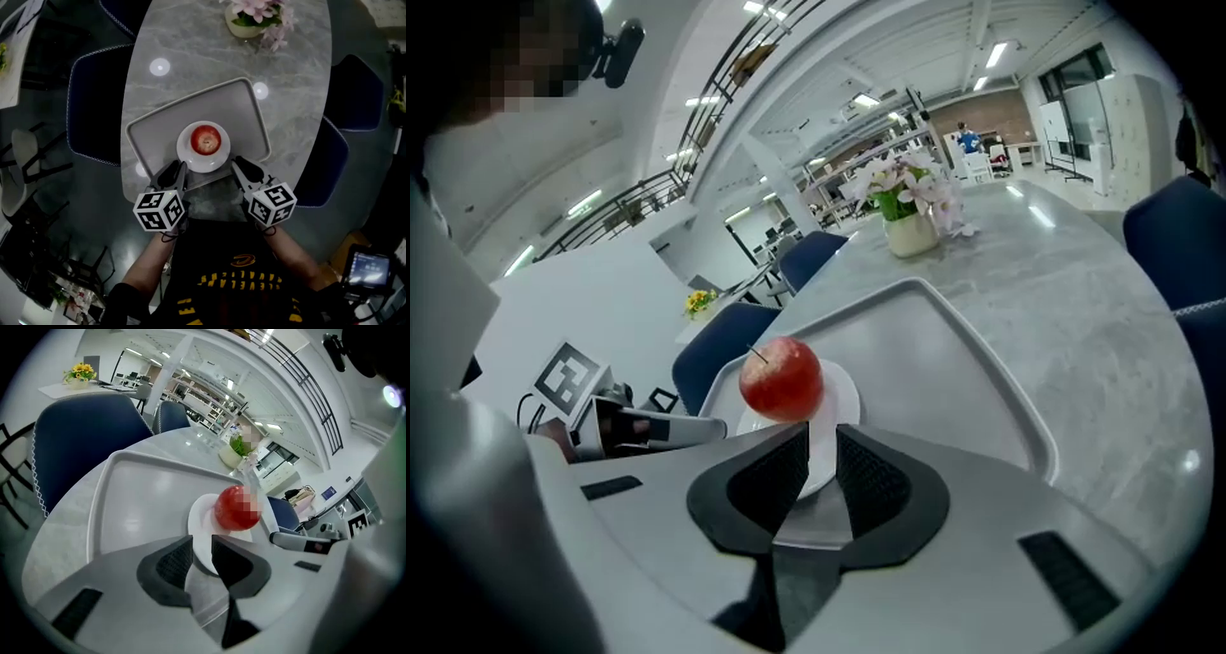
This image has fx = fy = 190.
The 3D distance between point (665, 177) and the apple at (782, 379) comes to 5431 mm.
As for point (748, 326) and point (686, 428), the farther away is point (748, 326).
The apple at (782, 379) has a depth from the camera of 148 mm.
